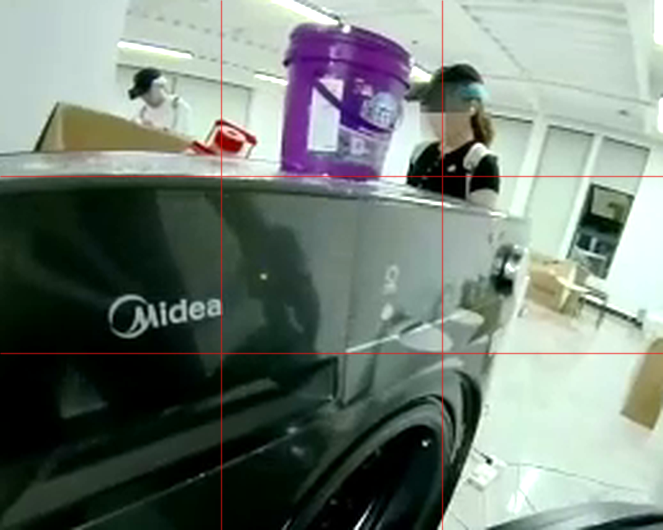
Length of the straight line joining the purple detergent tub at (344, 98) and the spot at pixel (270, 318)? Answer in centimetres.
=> 35.7 cm
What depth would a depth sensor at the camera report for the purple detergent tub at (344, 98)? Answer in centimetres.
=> 46.8 cm
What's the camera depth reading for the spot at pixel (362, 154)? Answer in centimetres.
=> 49.6 cm
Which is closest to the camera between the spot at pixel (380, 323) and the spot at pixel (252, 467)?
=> the spot at pixel (252, 467)
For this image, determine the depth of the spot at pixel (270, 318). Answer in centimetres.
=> 18.9 cm
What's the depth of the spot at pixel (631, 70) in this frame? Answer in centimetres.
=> 295.4 cm
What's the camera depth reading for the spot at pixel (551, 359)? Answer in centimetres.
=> 281.7 cm
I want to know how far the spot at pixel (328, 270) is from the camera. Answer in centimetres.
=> 20.8 cm
